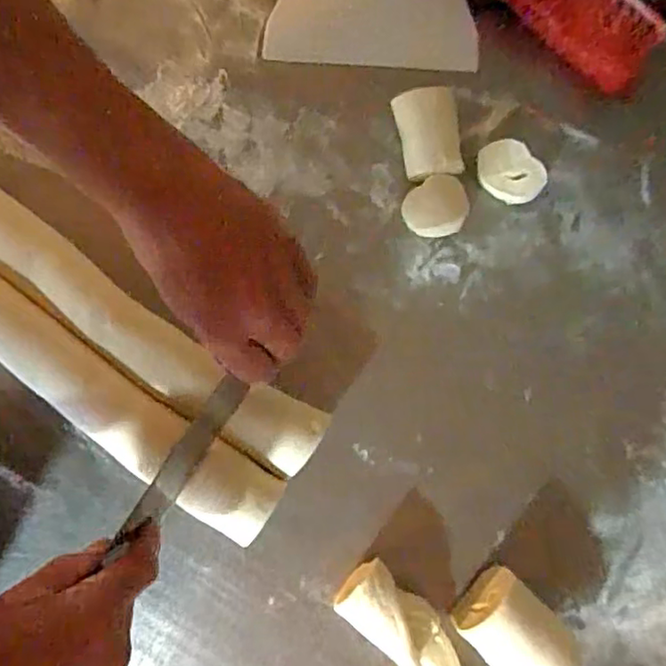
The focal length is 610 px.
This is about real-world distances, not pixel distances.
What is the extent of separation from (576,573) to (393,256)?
265 mm

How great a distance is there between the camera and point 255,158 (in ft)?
1.706

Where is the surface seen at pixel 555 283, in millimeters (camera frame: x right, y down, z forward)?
(176, -40, 502)

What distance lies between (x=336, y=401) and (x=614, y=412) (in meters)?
0.209

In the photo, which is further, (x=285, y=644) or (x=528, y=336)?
(x=528, y=336)

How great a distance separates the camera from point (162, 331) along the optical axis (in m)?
0.448

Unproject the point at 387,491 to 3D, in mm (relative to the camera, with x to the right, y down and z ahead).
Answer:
(40, 116, 471)

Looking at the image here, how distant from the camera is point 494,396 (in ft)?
1.591

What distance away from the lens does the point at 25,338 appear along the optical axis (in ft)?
1.444

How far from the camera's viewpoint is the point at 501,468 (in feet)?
1.568

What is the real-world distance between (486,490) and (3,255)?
405 millimetres

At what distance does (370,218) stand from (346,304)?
0.078 m

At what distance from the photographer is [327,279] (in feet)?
1.615

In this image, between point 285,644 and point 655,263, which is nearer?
point 285,644

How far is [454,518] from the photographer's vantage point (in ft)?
1.539

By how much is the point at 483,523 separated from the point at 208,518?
0.654 feet

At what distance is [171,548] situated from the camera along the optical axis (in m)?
0.448

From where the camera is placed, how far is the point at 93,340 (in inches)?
17.35

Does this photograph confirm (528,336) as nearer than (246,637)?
No

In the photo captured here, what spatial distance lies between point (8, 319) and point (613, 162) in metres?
0.502

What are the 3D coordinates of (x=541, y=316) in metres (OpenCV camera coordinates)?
(0.162, -0.014, 0.495)
